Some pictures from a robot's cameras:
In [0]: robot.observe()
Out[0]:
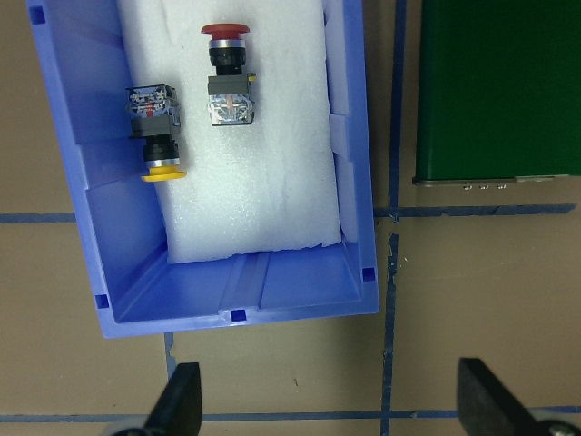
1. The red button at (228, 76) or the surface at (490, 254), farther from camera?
The surface at (490, 254)
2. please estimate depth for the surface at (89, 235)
29.2 centimeters
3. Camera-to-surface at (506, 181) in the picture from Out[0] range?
35.7 centimeters
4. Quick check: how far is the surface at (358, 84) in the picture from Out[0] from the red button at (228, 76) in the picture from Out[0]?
12.1 centimeters
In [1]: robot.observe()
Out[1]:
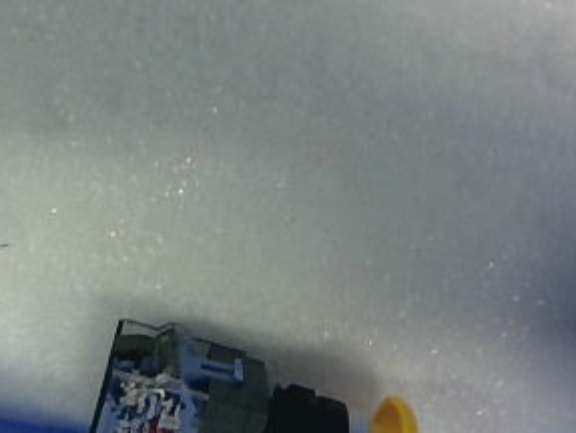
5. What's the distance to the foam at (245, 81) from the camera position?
22.7 centimeters
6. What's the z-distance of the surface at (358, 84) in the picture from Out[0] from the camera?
27.0 centimeters
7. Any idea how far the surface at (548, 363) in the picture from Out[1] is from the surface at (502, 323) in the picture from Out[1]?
1.8 centimeters
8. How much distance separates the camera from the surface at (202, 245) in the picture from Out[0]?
40.2 centimeters
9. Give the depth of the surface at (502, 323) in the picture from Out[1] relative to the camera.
25.4 centimeters
